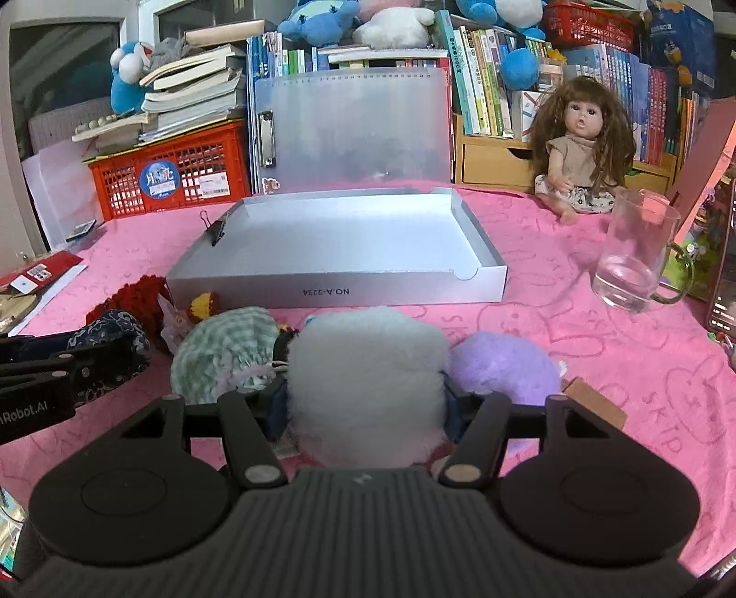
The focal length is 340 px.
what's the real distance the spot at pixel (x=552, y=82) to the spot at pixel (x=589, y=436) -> Approximately 63.3 cm.
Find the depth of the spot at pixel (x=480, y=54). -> Its depth is about 49.0 cm.
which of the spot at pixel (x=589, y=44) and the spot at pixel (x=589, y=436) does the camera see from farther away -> The spot at pixel (x=589, y=44).
